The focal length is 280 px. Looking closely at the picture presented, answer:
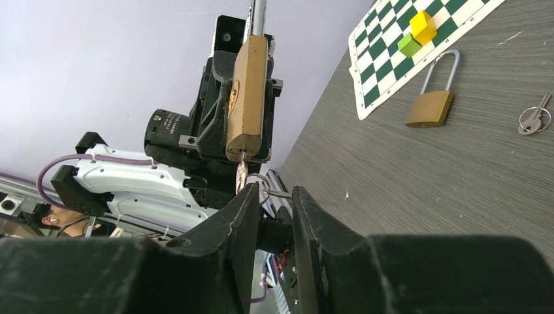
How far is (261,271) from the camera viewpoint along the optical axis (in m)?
0.631

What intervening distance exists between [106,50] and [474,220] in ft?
2.561

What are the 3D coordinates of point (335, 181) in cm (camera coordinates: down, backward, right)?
(4.3, -52.1, 10.5)

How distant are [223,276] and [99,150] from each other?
1.399ft

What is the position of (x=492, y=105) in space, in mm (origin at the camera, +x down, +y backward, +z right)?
(-58, -308, 235)

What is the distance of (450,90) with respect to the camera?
368 millimetres

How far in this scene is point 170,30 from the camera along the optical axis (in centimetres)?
67.7

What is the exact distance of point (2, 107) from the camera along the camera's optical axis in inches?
25.73

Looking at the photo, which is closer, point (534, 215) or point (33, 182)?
point (534, 215)

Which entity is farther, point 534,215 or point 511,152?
point 511,152

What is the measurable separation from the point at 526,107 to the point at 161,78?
706 mm

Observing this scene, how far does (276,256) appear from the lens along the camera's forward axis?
0.565 meters

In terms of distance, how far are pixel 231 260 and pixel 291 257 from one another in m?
0.477

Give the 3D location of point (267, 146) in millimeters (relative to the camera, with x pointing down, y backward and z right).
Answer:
(-9, -236, -9)

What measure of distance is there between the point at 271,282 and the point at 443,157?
405 millimetres

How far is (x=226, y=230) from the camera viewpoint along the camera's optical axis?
0.084 m

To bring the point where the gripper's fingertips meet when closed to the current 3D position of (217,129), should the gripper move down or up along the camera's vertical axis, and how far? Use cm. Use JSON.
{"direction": "up", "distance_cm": 3.7}

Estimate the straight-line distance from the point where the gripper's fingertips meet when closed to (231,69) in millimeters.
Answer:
136

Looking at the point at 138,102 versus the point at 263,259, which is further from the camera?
the point at 138,102

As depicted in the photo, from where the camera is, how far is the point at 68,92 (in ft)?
2.208

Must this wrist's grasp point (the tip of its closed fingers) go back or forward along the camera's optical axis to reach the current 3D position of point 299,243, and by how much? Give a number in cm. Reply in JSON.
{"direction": "back", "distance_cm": 3.5}

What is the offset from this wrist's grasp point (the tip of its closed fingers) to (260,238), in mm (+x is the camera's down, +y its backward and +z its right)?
(133, -378, -30)

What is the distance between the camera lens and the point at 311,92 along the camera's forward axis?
0.800 m

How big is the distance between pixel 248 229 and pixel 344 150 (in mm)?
446

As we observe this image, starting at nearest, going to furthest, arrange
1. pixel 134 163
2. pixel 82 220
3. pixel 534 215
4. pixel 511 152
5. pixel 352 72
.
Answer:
pixel 534 215, pixel 511 152, pixel 134 163, pixel 352 72, pixel 82 220

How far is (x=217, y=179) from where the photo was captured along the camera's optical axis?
35.7cm

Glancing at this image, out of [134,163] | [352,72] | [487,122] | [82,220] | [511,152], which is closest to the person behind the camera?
[511,152]
